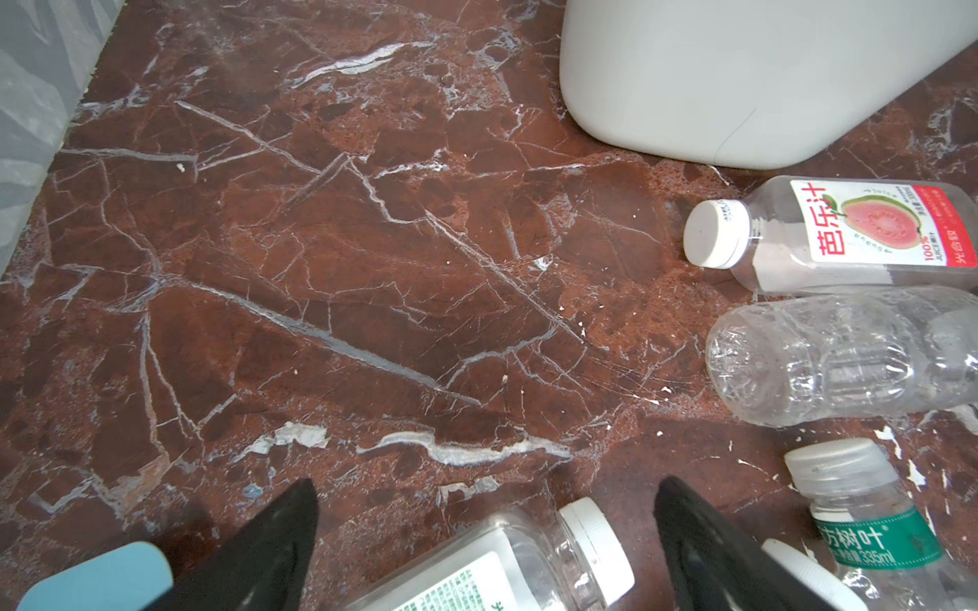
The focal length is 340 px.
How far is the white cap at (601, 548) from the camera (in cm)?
15.2
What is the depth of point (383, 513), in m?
0.194
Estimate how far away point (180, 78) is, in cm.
28.5
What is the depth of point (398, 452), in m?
0.204
